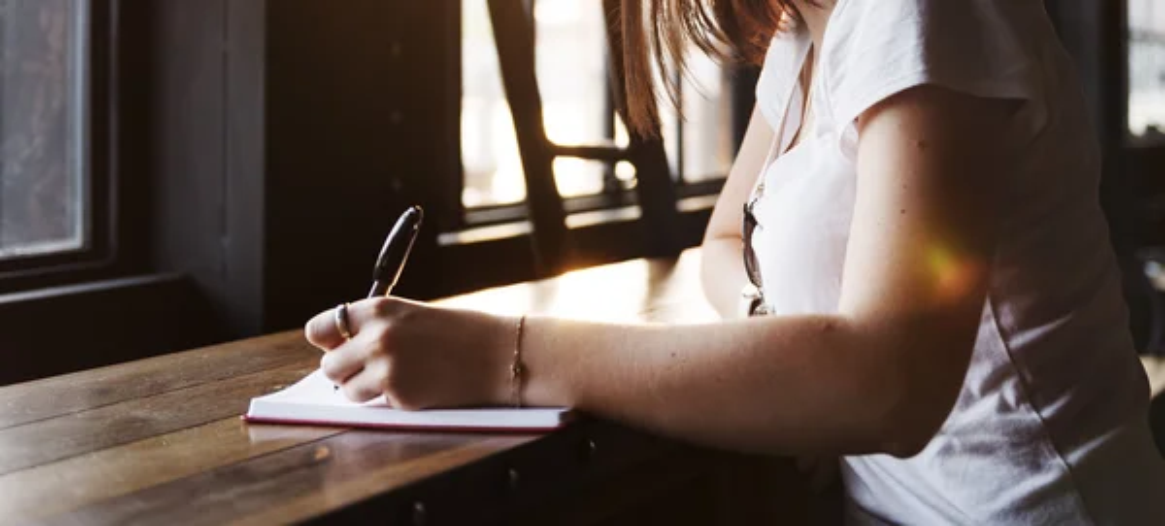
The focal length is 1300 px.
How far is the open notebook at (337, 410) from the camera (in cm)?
107.8
